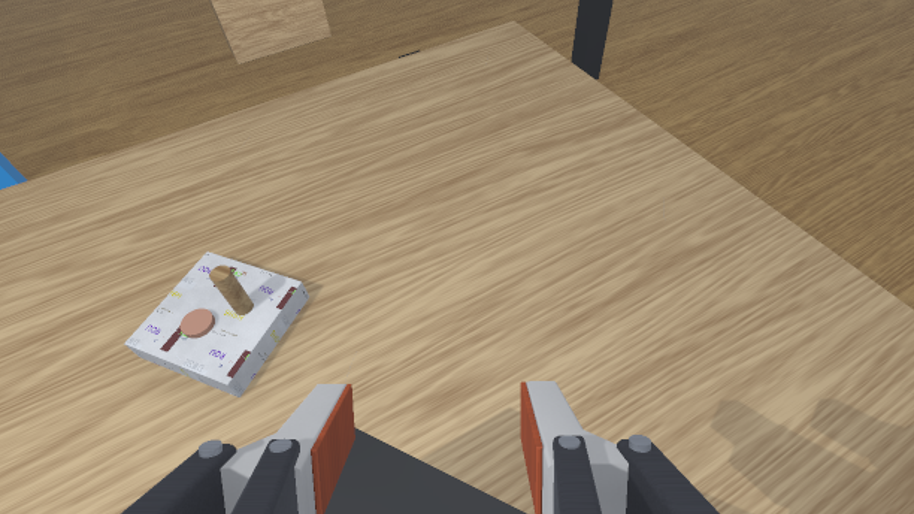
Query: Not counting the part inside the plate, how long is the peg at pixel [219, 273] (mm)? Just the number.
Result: 55
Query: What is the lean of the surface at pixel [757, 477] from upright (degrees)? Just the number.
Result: 90
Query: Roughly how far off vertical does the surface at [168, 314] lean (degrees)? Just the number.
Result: 90
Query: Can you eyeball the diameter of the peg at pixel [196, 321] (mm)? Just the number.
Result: 29
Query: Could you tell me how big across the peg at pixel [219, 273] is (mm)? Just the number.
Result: 18
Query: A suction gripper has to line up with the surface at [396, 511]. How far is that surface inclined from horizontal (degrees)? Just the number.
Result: 0
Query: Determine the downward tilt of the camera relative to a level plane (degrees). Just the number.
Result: 51
